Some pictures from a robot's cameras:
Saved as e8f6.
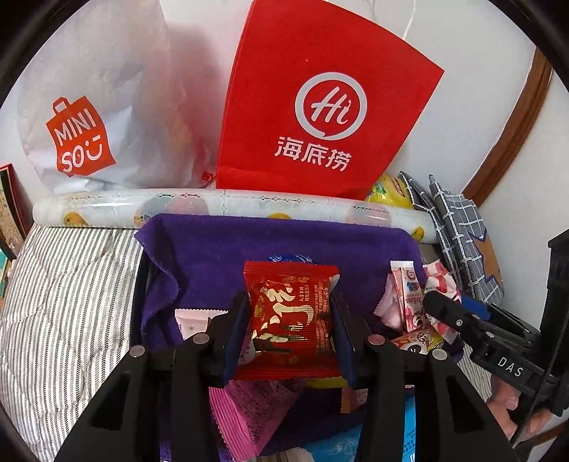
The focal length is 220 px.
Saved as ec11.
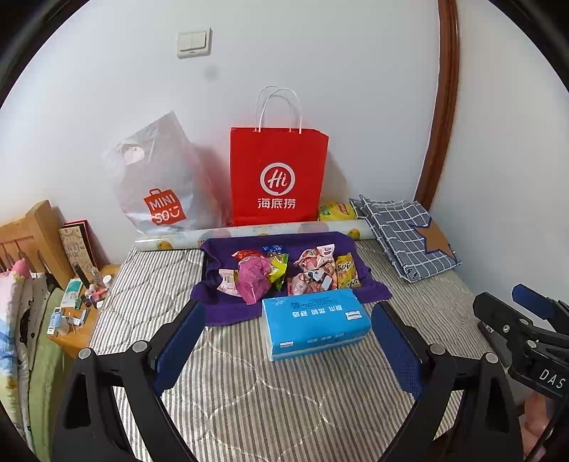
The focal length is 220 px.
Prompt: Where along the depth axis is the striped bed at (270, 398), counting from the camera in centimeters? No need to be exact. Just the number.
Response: 25

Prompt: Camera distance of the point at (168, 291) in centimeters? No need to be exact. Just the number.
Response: 39

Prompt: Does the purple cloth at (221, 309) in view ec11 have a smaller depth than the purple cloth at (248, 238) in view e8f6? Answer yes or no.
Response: no

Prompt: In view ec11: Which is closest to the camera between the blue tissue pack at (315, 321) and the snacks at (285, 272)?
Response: blue tissue pack

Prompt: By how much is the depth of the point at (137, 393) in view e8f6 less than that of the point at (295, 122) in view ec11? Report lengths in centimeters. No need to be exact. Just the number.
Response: 49

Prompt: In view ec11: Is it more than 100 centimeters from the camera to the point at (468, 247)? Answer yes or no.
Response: no

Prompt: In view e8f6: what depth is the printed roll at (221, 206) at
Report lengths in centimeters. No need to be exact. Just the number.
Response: 21

